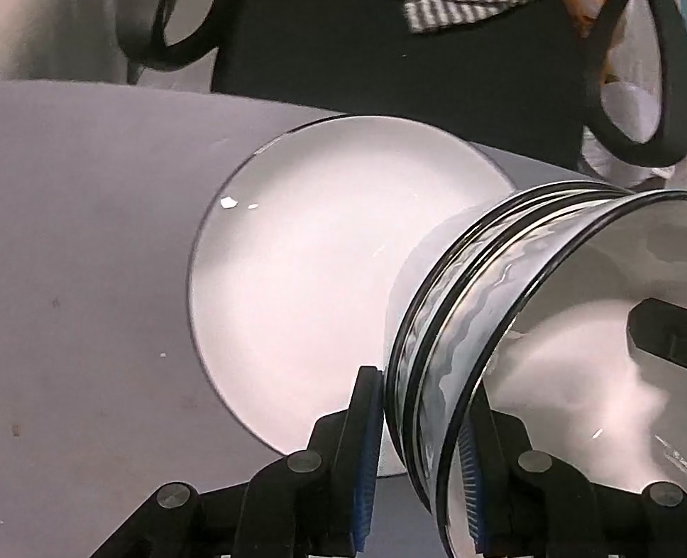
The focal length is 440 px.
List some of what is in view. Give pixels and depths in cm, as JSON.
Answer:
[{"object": "white plate", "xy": [306, 256], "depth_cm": 22.7}]

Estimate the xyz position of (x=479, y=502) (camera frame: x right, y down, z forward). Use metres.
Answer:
(0.023, 0.041, 0.069)

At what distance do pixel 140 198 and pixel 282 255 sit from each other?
0.094m

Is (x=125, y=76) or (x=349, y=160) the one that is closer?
(x=349, y=160)

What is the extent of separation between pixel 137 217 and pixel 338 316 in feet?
0.428

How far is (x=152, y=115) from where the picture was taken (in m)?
0.231

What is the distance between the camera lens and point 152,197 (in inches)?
9.15

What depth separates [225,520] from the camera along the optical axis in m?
0.069

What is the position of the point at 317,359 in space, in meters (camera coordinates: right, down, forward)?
(-0.014, 0.043, 0.230)

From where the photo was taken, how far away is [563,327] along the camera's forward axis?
12.6 cm

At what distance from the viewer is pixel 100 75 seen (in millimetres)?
725

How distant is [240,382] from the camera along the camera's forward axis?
0.205 m

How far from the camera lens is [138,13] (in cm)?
29.5

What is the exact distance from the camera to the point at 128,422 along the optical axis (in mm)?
234

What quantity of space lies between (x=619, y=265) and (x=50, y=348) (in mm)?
300

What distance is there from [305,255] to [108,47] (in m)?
0.823
